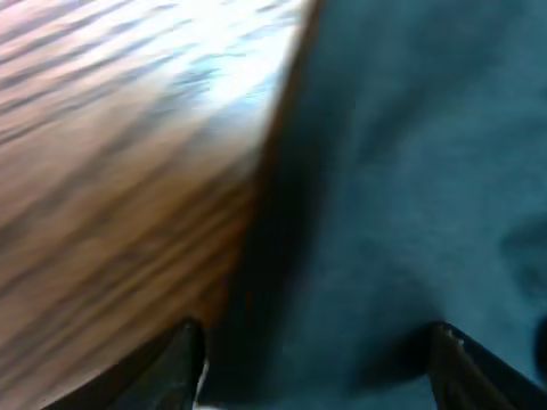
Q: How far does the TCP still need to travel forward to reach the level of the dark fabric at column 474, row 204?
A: 3.4 centimetres.
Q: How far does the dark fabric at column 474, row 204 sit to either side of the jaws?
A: From here, 4.9 centimetres right.
